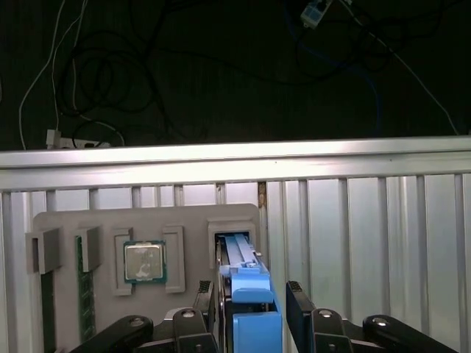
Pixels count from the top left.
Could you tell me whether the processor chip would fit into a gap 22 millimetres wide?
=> no
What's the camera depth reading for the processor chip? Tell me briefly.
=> Looks like 254 millimetres.
